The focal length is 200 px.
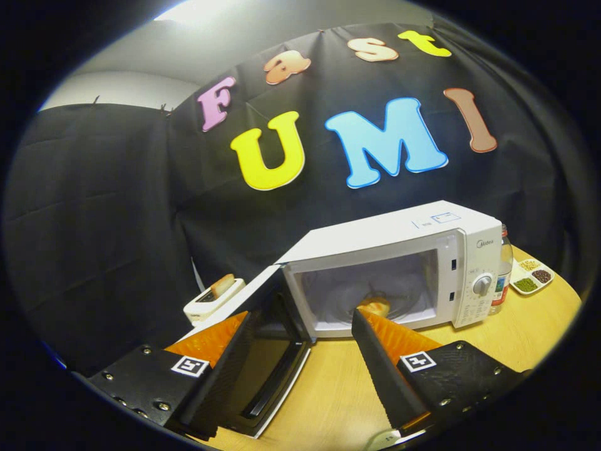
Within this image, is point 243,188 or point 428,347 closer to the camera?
point 428,347

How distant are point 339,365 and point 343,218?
512 mm

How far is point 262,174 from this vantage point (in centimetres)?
75.7

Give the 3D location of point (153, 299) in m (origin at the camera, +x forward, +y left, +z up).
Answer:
(0.673, 0.650, -0.361)

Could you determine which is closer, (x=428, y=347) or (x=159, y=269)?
(x=428, y=347)

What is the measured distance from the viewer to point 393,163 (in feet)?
1.885

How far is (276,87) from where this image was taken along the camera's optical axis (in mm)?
674

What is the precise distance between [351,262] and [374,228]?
0.141 m

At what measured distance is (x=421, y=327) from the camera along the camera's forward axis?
0.993ft

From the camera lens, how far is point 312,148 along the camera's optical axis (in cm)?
66.9

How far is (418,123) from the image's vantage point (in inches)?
19.77

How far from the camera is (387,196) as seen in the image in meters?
0.610

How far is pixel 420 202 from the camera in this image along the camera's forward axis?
1.866 ft

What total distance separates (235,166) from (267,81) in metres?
0.483

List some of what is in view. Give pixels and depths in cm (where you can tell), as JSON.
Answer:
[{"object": "clear plastic bottle", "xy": [503, 269]}, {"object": "white box-shaped microwave", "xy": [396, 250], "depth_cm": 26.8}, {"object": "white toaster", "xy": [213, 297], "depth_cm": 42.4}]

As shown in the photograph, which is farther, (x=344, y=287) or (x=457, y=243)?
(x=344, y=287)

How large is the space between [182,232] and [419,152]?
3.610 feet

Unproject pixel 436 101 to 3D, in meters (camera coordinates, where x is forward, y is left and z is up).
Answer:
(0.448, -0.457, 0.489)
